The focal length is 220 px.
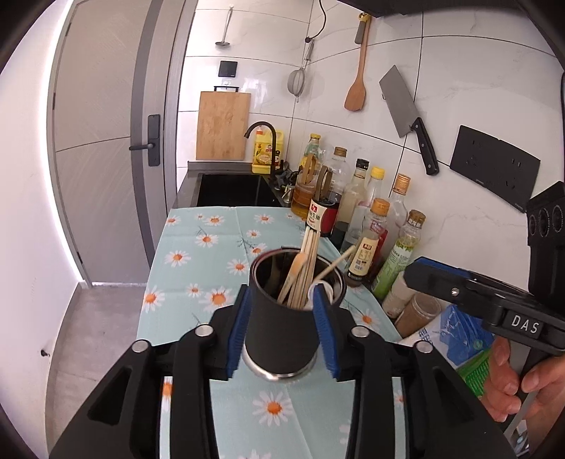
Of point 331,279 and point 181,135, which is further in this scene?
point 181,135

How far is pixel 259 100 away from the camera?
0.955m

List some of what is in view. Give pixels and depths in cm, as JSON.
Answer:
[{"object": "daisy-print cloth", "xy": [198, 268], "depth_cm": 44.3}, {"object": "utensil holder", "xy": [290, 318], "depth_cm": 19.6}]

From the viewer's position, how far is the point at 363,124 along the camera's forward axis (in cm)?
53.7

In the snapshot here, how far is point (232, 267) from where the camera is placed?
1.539ft

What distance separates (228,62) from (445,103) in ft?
3.198

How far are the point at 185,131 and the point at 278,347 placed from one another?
1.090 m

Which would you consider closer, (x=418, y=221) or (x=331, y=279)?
(x=331, y=279)

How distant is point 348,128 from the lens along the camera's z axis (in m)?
0.611

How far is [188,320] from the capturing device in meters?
0.329

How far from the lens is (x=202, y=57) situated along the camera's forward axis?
74.0 cm

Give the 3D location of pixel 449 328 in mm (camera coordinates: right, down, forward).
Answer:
(274, 152, 260)

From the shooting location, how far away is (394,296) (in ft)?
1.228

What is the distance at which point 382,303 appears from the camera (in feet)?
1.346

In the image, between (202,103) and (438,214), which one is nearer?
(438,214)

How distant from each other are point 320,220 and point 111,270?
1.530 metres

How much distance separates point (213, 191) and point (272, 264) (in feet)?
2.957

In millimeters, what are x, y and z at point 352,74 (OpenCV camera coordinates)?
(221, -520, 534)
